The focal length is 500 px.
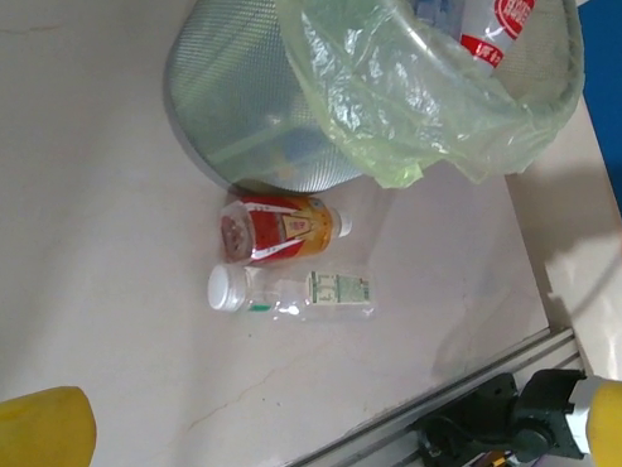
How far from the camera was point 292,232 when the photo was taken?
449mm

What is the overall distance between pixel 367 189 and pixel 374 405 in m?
0.247

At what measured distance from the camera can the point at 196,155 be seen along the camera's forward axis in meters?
0.465

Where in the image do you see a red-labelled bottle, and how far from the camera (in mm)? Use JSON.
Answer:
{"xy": [280, 232], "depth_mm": 441}

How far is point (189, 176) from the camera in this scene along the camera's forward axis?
467 millimetres

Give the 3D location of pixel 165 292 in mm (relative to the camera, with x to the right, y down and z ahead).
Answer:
(-123, 50, 427)

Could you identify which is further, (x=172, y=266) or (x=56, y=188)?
(x=172, y=266)

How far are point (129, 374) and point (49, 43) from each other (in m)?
0.282

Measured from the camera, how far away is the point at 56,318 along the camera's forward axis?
374mm

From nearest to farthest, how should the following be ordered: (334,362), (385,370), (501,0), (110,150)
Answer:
(501,0)
(110,150)
(334,362)
(385,370)

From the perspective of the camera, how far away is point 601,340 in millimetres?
782

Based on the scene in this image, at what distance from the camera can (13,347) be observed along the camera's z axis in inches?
13.95

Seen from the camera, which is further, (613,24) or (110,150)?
(613,24)

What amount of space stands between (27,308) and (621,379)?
32.35 inches

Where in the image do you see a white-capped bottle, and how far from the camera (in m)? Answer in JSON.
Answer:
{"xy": [299, 293], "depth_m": 0.443}

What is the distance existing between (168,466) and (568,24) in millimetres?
472

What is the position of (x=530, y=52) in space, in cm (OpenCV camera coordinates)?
(17.5, -14.5, 38.5)

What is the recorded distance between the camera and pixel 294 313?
1.469ft

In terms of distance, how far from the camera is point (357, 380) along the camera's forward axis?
52.4 centimetres
